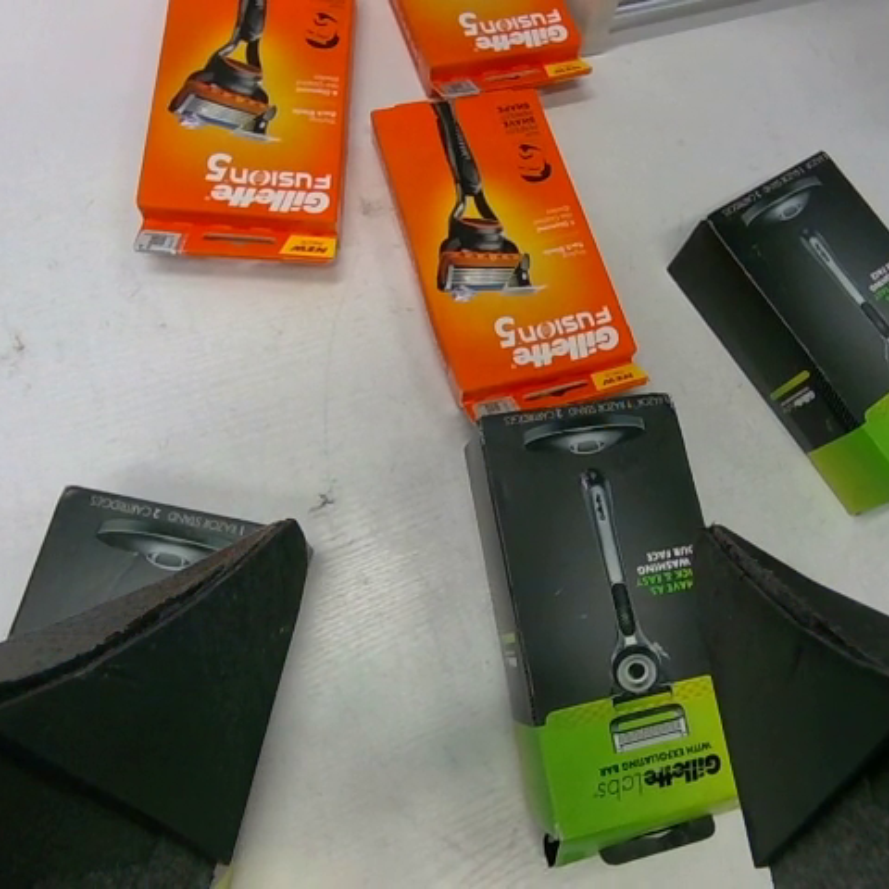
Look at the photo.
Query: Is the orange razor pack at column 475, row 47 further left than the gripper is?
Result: yes
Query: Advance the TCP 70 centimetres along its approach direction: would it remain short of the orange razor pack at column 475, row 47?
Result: no
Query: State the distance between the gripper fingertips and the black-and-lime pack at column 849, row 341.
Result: 0.298 metres
